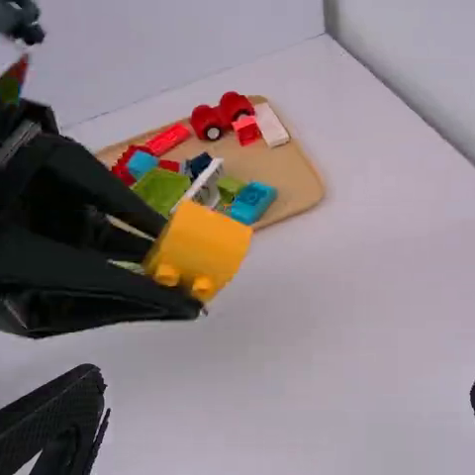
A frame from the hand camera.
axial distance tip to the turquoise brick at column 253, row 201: 14.7 inches
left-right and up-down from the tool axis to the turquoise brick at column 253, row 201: left 1.7 inches, down 3.5 inches
